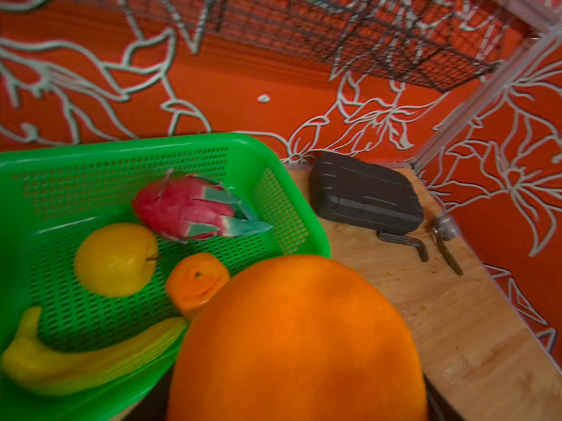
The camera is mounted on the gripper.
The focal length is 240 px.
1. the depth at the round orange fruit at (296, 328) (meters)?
0.067 meters
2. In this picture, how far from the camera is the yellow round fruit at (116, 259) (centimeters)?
26.3 centimeters
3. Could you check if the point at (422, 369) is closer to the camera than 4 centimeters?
no
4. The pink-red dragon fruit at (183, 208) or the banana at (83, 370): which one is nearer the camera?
the banana
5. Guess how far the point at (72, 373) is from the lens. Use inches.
9.1 inches
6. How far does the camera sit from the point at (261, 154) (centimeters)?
39.2 centimeters
